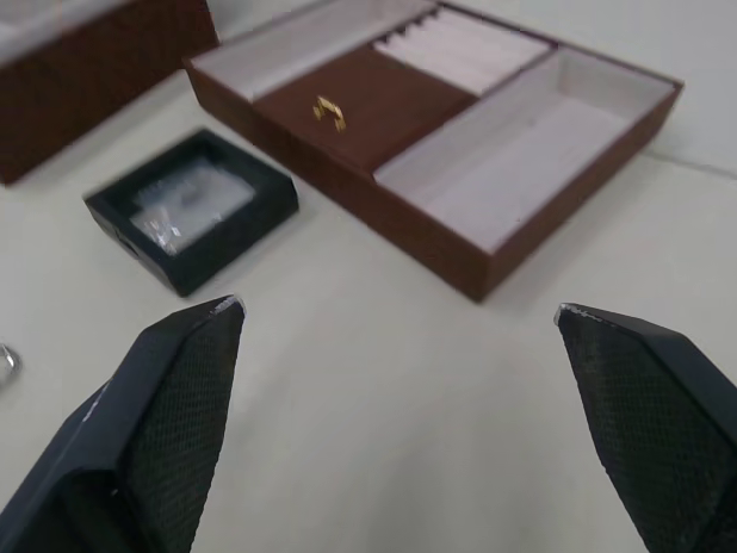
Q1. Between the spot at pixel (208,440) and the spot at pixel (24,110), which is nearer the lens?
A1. the spot at pixel (208,440)

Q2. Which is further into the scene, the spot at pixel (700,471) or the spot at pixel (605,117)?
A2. the spot at pixel (605,117)

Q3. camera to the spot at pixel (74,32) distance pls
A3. 22.6 cm

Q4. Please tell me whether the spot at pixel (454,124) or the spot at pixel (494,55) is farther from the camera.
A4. the spot at pixel (494,55)

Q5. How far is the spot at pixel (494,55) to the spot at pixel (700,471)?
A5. 24.1 cm

